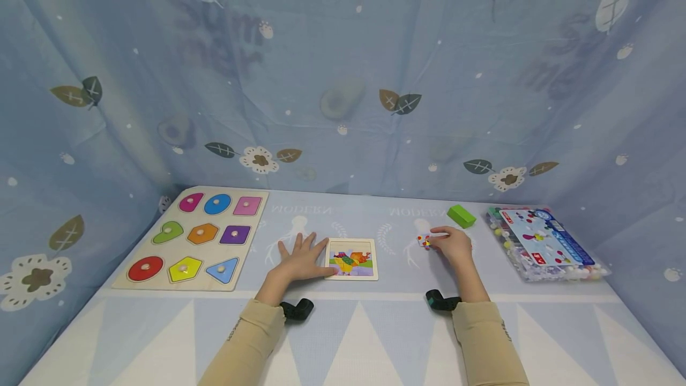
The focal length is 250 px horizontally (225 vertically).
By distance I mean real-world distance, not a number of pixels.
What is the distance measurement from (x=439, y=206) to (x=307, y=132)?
405 mm

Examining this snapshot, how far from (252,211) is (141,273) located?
0.247 metres

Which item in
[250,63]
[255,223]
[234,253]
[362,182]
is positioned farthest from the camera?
[362,182]

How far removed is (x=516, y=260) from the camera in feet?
1.790

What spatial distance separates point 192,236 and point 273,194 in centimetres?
21.8

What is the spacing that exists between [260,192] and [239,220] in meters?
0.112

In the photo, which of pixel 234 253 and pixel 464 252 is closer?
pixel 464 252

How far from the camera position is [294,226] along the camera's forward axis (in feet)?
1.981

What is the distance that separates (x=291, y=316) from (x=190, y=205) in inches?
16.38

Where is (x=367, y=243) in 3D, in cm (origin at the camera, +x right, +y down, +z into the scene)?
(4.9, 12.6, 57.8)

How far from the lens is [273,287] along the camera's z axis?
0.414 meters

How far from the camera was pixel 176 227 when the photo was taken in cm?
57.7

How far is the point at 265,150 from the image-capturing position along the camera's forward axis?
610mm

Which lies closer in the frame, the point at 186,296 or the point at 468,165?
the point at 186,296

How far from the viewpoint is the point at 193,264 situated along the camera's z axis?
20.00 inches

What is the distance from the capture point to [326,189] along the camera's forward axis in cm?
69.7

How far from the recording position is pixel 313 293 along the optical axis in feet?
1.571

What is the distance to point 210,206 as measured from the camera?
63.3cm

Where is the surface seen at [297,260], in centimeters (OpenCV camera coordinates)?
(-8.8, 13.6, 46.1)

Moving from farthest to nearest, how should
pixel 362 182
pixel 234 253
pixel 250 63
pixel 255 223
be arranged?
pixel 362 182, pixel 255 223, pixel 234 253, pixel 250 63

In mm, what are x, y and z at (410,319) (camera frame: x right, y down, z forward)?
(115, 249, 452)

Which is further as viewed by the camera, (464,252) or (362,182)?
(362,182)

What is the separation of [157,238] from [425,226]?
615 mm
